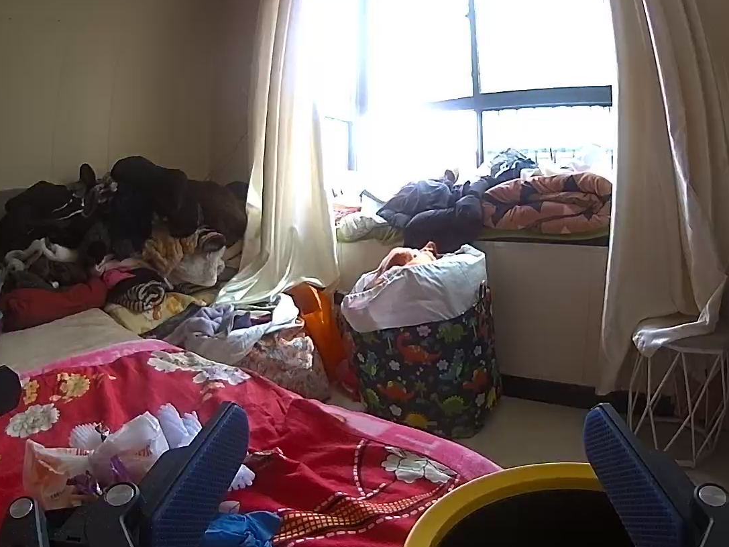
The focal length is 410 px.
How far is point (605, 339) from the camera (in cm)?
123.4
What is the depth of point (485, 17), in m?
2.087
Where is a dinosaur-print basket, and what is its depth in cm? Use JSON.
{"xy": [429, 378], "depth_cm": 129.8}
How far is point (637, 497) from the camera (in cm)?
7.8
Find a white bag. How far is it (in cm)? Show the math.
Location: (437, 290)
Edges: (343, 314), (485, 274)
Span in pixels = √((485 - 343)² + (314 - 274)²) = 148 px
True span ≈ 49.5 cm
Depth = focal length · true span / span in pixels = 410 · 49.5 / 148 = 137.1 cm
